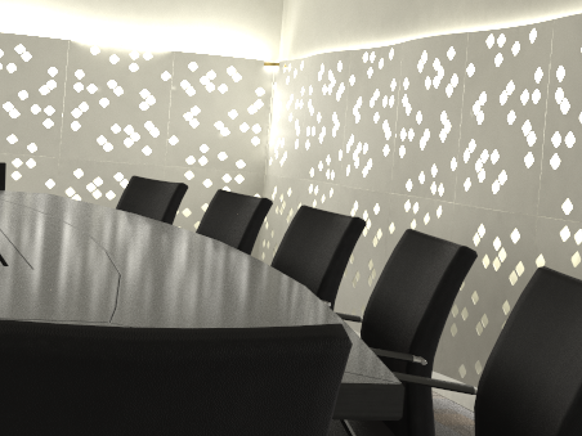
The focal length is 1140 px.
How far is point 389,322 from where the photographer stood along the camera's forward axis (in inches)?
95.3

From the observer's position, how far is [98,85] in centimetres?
626

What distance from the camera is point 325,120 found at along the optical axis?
5.73 metres

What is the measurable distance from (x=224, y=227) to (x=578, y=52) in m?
1.25

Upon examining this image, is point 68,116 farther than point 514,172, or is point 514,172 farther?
point 68,116

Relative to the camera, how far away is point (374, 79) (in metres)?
5.20

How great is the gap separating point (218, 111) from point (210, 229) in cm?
280

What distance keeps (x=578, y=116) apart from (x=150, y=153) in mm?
3247

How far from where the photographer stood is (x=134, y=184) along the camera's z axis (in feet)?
14.5

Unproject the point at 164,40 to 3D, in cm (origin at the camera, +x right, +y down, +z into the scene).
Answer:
(-73, -102, 649)

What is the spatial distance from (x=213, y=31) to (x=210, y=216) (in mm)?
2994

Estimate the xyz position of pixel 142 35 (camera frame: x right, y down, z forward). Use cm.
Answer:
(-85, -104, 645)

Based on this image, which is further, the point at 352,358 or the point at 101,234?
the point at 101,234

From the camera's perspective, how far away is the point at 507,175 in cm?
397

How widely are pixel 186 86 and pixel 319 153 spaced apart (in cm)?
115

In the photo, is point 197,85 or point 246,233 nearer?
point 246,233

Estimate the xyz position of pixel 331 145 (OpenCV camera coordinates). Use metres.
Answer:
(0.20, -0.36, 5.65)

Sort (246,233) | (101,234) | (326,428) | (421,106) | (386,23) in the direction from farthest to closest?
(386,23) → (421,106) → (246,233) → (101,234) → (326,428)

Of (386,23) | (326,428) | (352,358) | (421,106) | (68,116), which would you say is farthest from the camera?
(68,116)

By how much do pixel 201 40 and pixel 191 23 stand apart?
11 centimetres

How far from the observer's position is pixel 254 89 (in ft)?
21.4

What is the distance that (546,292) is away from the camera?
70.4 inches

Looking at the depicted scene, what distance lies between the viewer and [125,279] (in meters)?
2.01
